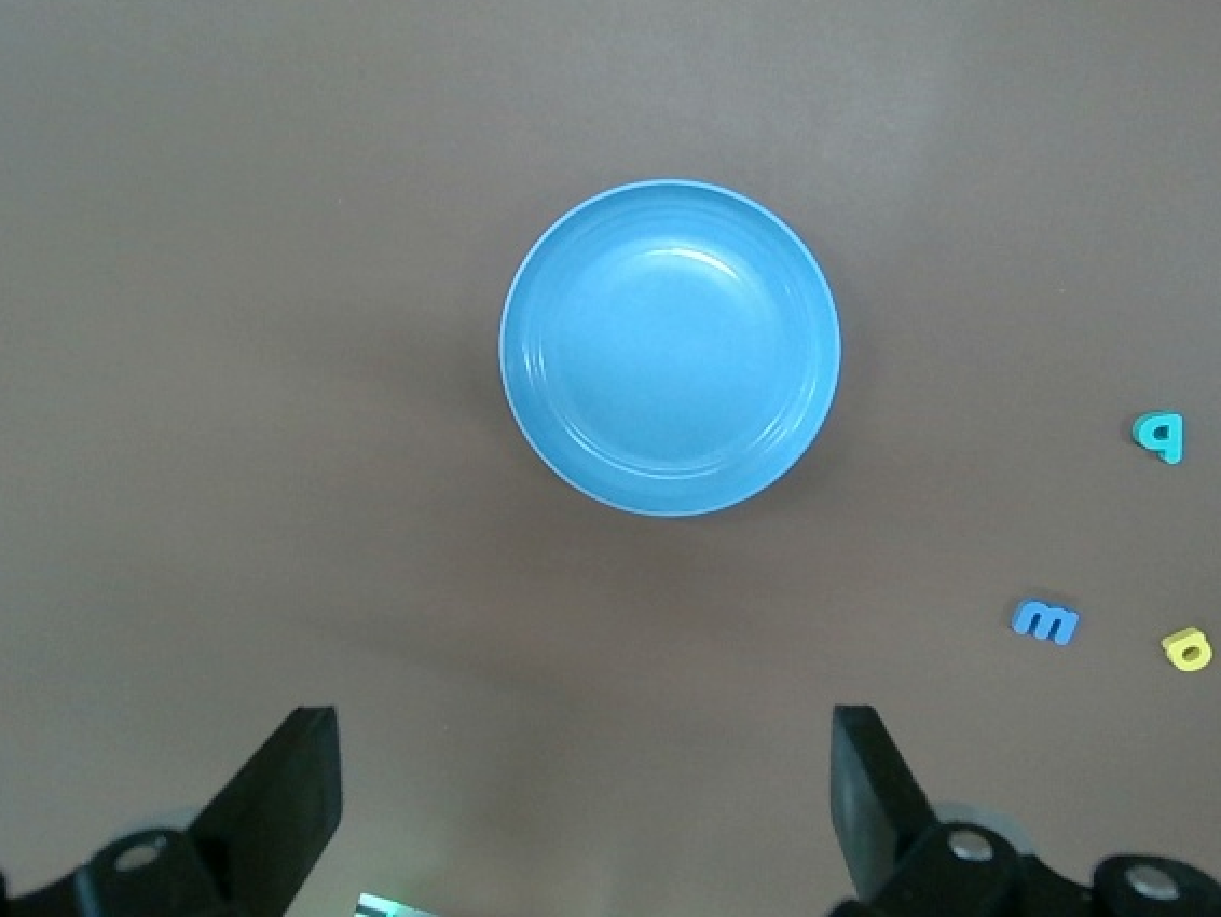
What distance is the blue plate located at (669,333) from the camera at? 499 millimetres
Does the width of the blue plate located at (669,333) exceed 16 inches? nope
